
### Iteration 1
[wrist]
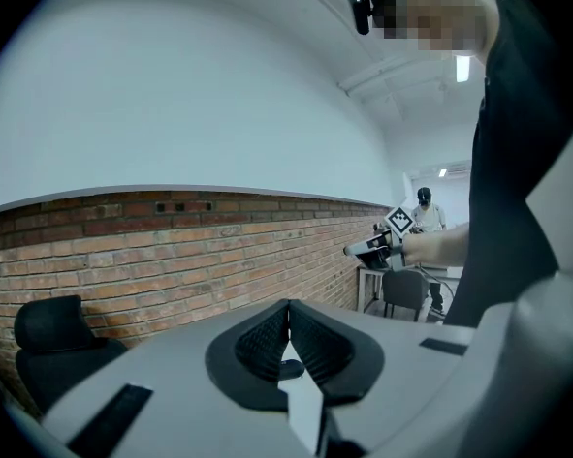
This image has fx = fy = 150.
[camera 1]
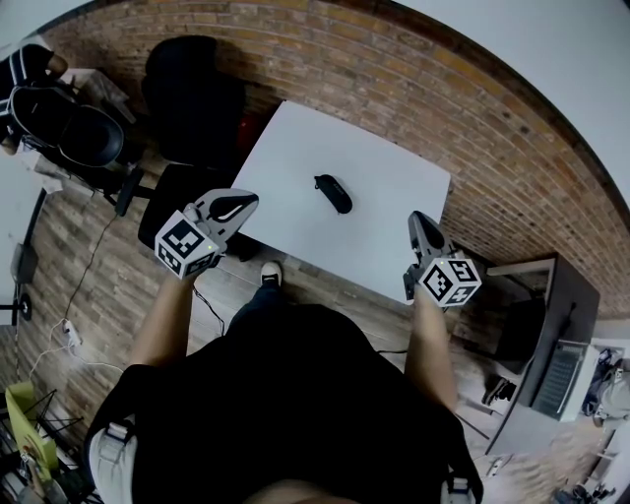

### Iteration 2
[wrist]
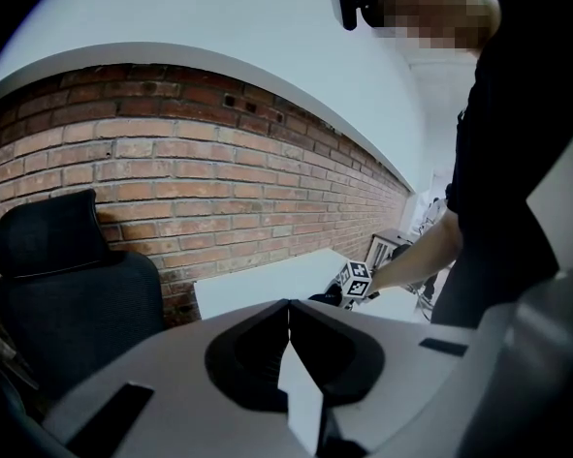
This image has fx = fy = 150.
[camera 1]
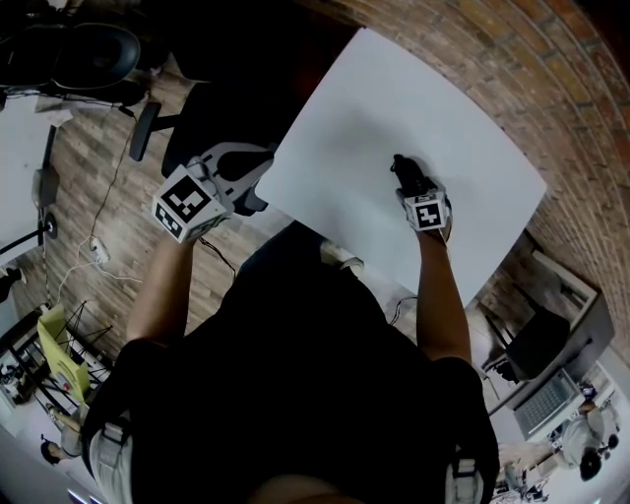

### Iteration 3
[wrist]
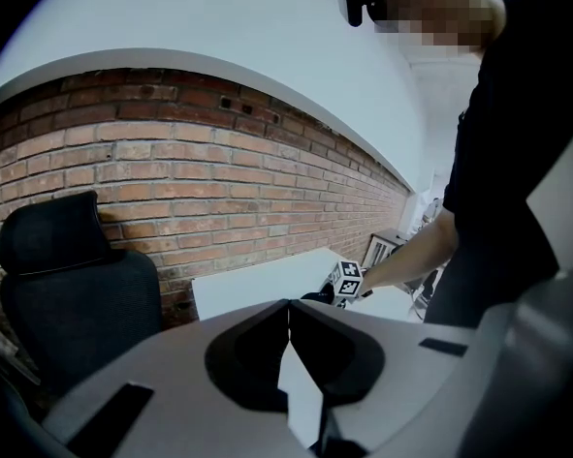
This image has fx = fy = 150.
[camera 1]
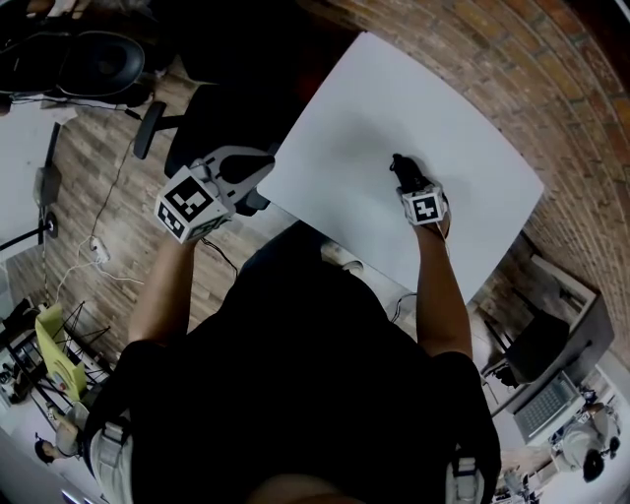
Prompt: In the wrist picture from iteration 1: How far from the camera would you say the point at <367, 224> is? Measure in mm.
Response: 1722

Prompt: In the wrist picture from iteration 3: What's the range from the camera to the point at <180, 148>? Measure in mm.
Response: 348

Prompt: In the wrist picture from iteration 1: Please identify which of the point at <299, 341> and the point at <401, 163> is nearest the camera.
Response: point at <299, 341>

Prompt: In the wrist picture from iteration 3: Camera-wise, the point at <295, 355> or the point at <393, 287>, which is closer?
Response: point at <295, 355>

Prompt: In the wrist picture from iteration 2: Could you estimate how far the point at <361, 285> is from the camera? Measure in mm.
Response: 358

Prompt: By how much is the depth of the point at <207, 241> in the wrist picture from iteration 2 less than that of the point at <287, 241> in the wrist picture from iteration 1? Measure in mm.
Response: 391

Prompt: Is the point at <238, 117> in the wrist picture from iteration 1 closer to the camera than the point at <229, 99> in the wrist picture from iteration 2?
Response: no

